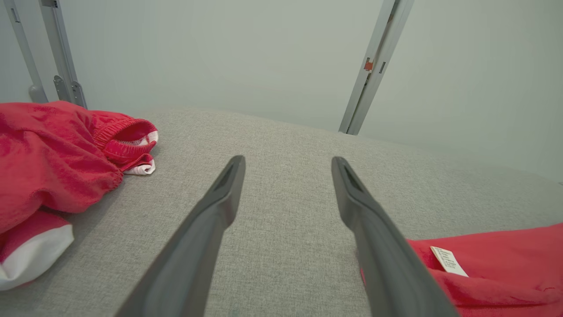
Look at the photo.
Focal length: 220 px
**Depth comparison between point x=483, y=196 and point x=142, y=239: which is farther?
A. point x=483, y=196 B. point x=142, y=239**
A.

**For this image, is point x=103, y=249 less than 7.4 centimeters away from the camera?
A. No B. Yes**
A.

**Which one is more distant from the lens: point x=305, y=285 or point x=453, y=179?
A. point x=453, y=179 B. point x=305, y=285**
A.

**Which is at less depth: point x=351, y=294 or point x=517, y=149?
A. point x=351, y=294 B. point x=517, y=149**
A.

**How far would I have to move to get from point x=351, y=294 to point x=517, y=149 in a straight line?
A. 163 centimeters B. 68 centimeters C. 105 centimeters**
C.

**Using depth, how far is point x=142, y=239 from point x=305, y=285?
A. 23 centimeters B. 10 centimeters C. 15 centimeters D. 7 centimeters**
C.

